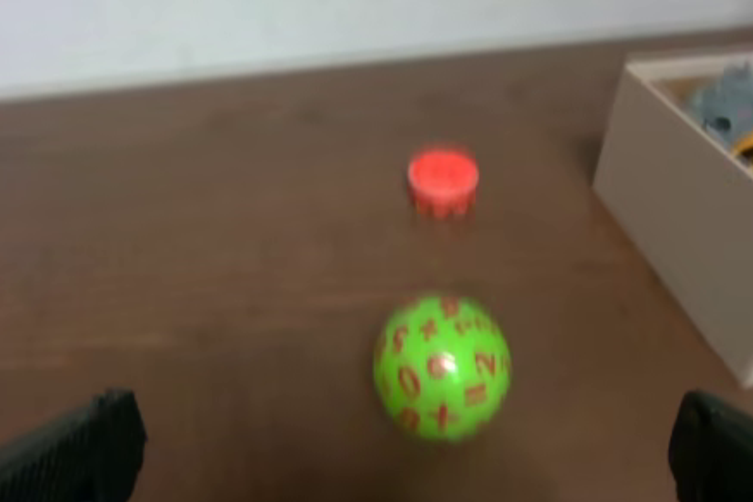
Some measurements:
> Which side of the fingers is the green ball on, and how far over?
right: 0.019 m
> distance from camera to the green ball?
a. 0.240 m
b. 0.404 m
a
